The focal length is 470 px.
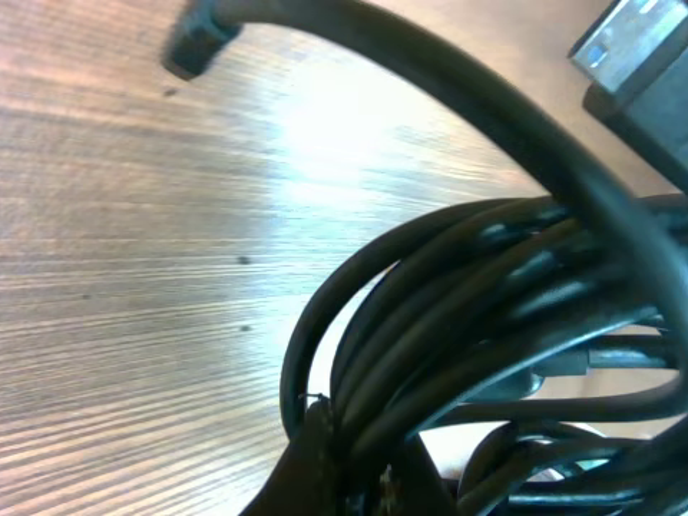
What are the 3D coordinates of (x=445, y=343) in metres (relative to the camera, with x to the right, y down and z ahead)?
(0.018, 0.016, 0.084)

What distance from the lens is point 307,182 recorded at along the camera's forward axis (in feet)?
0.80

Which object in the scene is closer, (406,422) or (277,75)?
(406,422)

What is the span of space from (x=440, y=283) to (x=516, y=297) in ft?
0.05

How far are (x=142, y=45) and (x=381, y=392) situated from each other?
0.514 ft

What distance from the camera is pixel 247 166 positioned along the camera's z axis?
0.713 ft

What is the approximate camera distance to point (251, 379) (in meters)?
0.27

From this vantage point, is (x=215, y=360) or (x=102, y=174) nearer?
(x=102, y=174)

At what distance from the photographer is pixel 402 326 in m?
0.09

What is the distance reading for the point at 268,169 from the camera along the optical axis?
0.23 meters

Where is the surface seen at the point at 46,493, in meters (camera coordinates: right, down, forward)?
(-0.133, 0.105, 0.210)

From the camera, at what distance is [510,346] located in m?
0.08

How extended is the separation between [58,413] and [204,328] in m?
0.07

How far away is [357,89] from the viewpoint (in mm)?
243

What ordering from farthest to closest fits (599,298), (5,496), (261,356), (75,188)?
(261,356), (5,496), (75,188), (599,298)

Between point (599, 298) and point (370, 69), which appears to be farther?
point (370, 69)

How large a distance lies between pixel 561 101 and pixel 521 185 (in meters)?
0.08

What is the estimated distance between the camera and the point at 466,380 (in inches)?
3.16

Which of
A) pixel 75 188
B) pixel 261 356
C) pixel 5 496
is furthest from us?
pixel 261 356

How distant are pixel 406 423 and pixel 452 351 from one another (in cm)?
1.6

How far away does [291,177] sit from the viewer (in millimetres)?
236

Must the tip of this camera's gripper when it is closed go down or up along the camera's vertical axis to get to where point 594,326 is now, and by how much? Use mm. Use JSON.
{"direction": "up", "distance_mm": 22}

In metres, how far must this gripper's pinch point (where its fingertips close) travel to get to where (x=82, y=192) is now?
0.14

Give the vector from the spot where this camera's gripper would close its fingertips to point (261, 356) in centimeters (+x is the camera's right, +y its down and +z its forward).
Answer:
(-4.9, 2.2, 17.1)

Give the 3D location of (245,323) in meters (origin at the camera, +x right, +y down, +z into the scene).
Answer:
(-0.052, 0.035, 0.250)

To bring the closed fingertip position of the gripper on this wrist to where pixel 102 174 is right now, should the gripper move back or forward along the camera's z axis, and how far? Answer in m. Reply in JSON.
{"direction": "forward", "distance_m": 0.083}

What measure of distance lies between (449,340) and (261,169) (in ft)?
0.53
